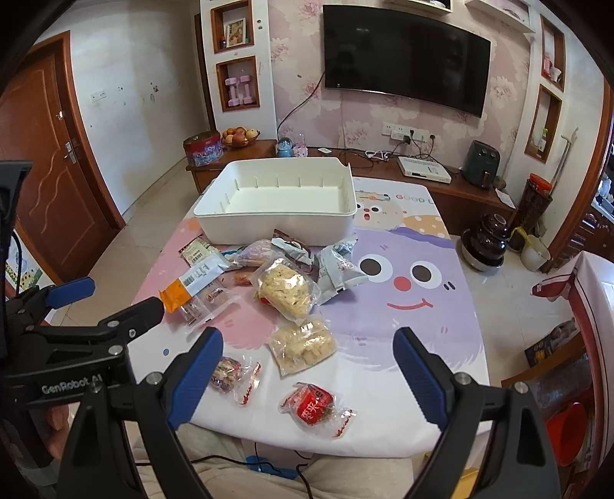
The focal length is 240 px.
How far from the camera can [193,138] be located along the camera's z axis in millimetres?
1200

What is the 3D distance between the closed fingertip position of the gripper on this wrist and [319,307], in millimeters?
240

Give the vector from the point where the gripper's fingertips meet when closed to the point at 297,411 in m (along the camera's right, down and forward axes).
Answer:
(-0.013, 0.140, 0.113)

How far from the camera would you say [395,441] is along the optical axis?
0.727 feet

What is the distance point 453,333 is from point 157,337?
19.42 inches

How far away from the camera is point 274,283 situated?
0.34 m

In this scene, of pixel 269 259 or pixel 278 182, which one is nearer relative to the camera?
pixel 269 259

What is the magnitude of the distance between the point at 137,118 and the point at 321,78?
5.896 feet

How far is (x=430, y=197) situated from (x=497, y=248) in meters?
0.95

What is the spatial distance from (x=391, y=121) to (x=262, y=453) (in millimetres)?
1909

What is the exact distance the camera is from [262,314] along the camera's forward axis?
1.186 ft

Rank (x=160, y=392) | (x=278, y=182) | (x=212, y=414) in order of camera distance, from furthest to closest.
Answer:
1. (x=278, y=182)
2. (x=212, y=414)
3. (x=160, y=392)

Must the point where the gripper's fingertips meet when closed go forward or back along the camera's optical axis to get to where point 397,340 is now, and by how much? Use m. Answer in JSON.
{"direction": "back", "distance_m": 0.022}

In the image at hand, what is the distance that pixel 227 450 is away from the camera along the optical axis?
10.28 inches

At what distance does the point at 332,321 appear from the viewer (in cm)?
34.9

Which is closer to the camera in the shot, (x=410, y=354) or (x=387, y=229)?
(x=410, y=354)

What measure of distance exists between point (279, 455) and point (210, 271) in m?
0.73

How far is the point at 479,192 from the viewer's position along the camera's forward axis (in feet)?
3.88

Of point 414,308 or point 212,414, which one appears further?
point 414,308

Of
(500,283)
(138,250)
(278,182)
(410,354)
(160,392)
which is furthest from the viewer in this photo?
(138,250)

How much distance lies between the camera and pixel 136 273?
4.270 ft

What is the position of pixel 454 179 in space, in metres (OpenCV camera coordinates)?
(0.980, -0.562, 1.267)

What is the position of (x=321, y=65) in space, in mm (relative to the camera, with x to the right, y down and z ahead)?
(87, -1252, 1087)

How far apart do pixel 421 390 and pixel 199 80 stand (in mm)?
3533

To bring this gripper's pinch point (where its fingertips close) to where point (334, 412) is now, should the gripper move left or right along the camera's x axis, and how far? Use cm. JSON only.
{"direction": "right", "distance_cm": 3.1}

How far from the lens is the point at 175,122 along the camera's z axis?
2.06 m

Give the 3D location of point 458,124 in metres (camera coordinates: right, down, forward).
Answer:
(1.044, -0.963, 1.158)
